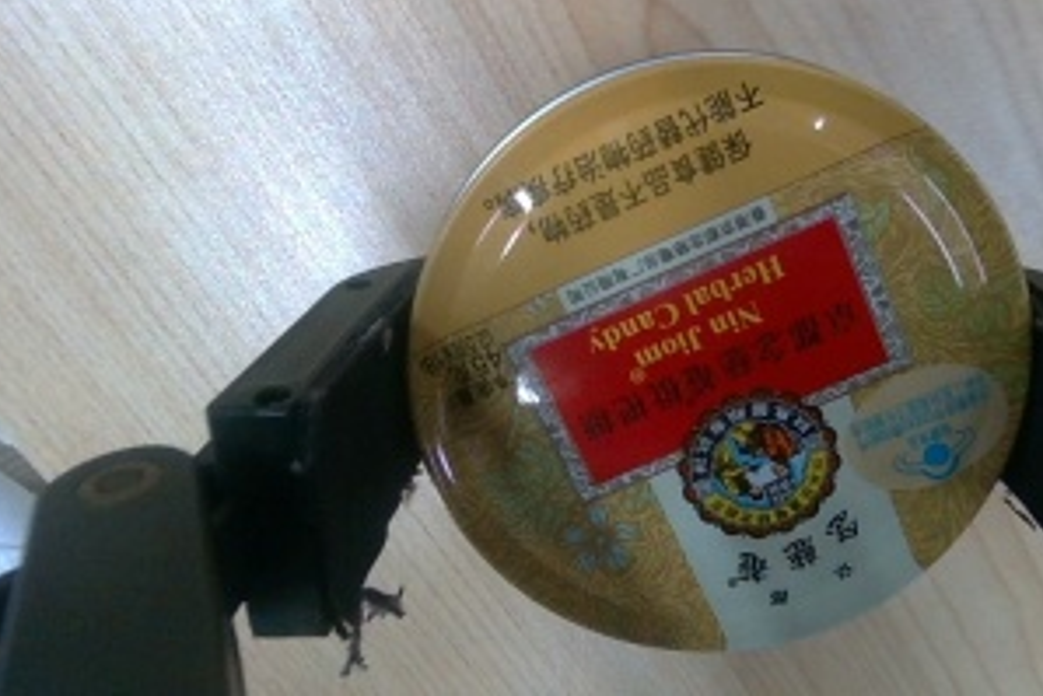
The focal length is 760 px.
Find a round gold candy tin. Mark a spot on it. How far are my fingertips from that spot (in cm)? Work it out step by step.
Where the fingertips would meet: pixel (688, 334), depth ≈ 11.2 cm
Round gold candy tin: pixel (719, 344), depth ≈ 8.1 cm
Ahead = object depth − fingertip depth = 8.1 − 11.2 = -3.1 cm
Right of the fingertips ≈ 0.1 cm
Down from the fingertips ≈ -0.1 cm
Total distance = √(ahead² + right² + down²) = √((-3.1)² + 0.1² + (-0.1)²) = 3.1 cm
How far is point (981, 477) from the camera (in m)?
0.09
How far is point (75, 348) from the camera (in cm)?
12.3
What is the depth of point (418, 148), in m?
0.12
